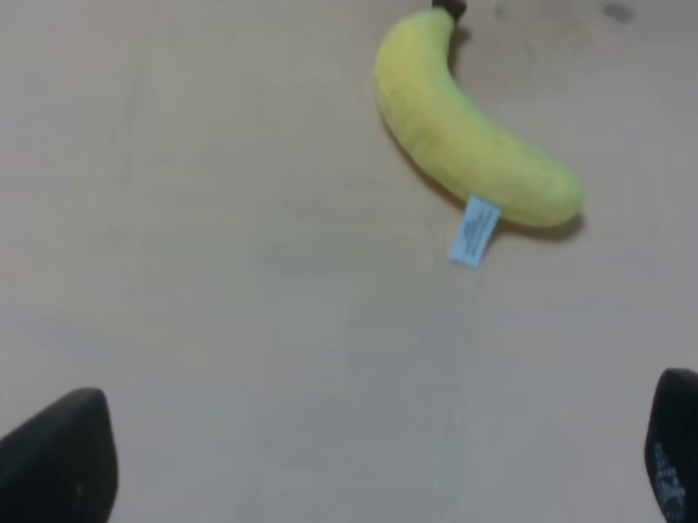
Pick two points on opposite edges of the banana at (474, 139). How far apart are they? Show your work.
Actual span ≈ 15.8 cm
Opposite edges: (398, 21), (530, 226)
Span in pixels = √((530 − 398)² + (226 − 21)²) = 244 px
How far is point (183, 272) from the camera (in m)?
0.379
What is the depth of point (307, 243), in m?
0.395
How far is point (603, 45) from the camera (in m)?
0.483
